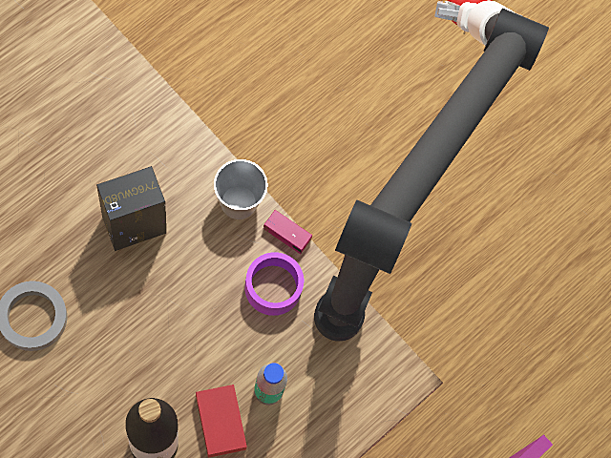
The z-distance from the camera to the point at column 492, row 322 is 3.20 m.
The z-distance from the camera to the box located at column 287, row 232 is 2.30 m.
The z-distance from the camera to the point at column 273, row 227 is 2.30 m.
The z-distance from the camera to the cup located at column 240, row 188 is 2.34 m.
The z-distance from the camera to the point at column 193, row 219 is 2.32 m.
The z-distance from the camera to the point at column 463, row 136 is 1.67 m.
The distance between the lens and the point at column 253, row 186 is 2.32 m.
